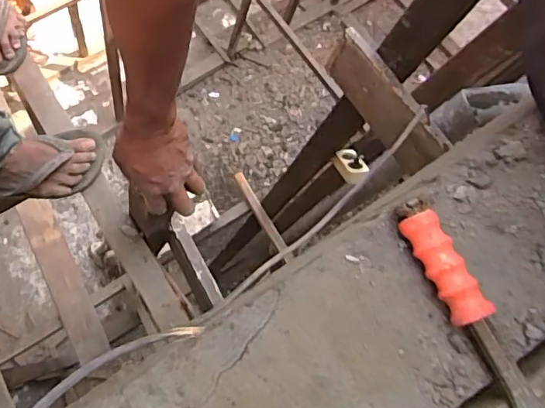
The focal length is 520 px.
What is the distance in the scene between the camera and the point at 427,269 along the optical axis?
1.512 ft

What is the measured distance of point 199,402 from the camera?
423mm

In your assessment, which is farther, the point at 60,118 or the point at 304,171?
the point at 304,171

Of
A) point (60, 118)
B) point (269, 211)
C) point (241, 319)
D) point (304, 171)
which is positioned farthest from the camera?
point (269, 211)

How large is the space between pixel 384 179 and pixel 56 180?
661 mm

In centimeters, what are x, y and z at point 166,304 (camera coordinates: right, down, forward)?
(-16.9, 15.2, 81.2)

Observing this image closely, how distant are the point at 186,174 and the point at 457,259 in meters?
0.288

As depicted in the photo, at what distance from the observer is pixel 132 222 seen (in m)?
0.836

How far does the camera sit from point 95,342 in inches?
71.68

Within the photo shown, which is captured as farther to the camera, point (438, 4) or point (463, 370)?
point (438, 4)

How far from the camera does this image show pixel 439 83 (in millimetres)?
1730

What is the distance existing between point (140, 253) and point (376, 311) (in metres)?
0.462

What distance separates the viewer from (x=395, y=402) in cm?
45.4

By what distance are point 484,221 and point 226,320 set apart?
24.5 centimetres

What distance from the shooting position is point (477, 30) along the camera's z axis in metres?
1.523

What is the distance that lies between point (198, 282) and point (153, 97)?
44.7cm

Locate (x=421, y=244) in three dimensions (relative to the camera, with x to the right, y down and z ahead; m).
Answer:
(0.116, 0.029, 0.461)

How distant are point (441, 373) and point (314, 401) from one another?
0.103 meters

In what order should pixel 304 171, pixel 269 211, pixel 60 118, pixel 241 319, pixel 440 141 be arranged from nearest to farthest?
pixel 241 319 < pixel 60 118 < pixel 440 141 < pixel 304 171 < pixel 269 211

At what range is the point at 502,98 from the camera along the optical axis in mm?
1625

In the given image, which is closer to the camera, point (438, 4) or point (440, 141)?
point (438, 4)

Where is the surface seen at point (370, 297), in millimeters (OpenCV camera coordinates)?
(76, 74, 471)

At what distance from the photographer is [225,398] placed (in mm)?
429
